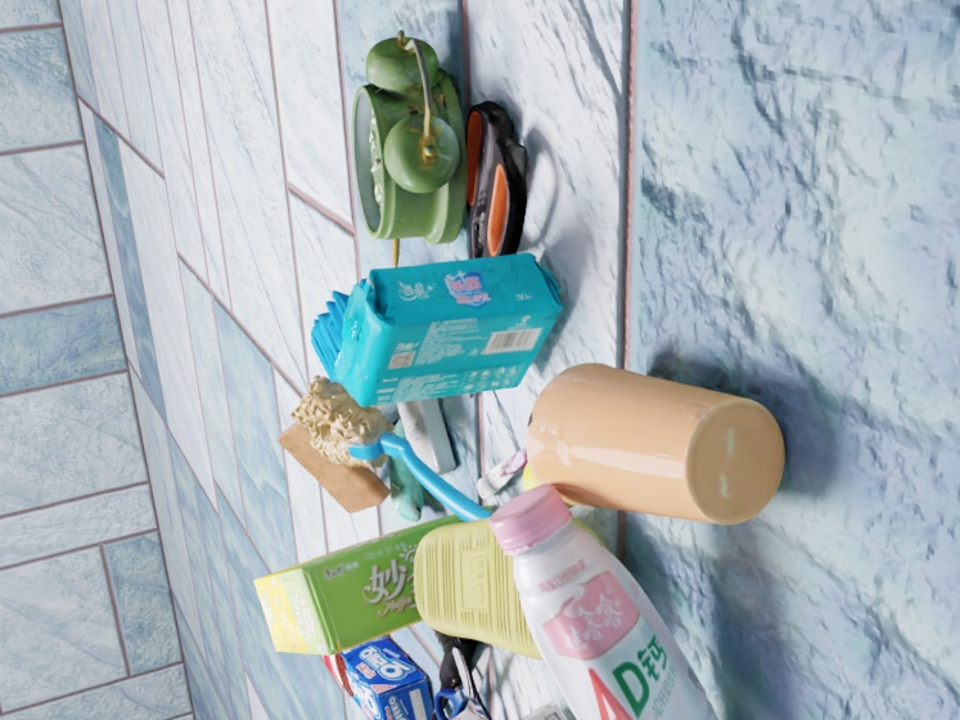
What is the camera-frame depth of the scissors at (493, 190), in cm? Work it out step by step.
Opposite edges: (495, 101), (495, 256)
Actual size across the view ≈ 10.4 cm
Apparent size = 256 - 101 = 155 px
Focal length ≈ 1180 px
Distance from the camera = focal length × actual size / apparent size = 1180 × 10.4 / 155 = 79.2 cm
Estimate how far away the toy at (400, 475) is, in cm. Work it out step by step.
Opposite edges: (391, 431), (418, 521)
Actual size across the view ≈ 8.2 cm
Apparent size = √((418 - 391)² + (521 - 431)²) = 94 px
Distance from the camera = focal length × actual size / apparent size = 1180 × 8.2 / 94 = 102.9 cm
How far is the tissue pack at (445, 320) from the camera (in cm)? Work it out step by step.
Opposite edges: (339, 337), (561, 313)
Actual size across the view ≈ 13.7 cm
Apparent size = √((561 - 339)² + (337 - 313)²) = 223 px
Distance from the camera = focal length × actual size / apparent size = 1180 × 13.7 / 223 = 72.5 cm
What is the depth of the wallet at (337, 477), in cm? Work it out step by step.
Opposite edges: (290, 426), (375, 506)
Actual size across the view ≈ 10.4 cm
Apparent size = √((375 - 290)² + (506 - 426)²) = 117 px
Distance from the camera = focal length × actual size / apparent size = 1180 × 10.4 / 117 = 104.9 cm
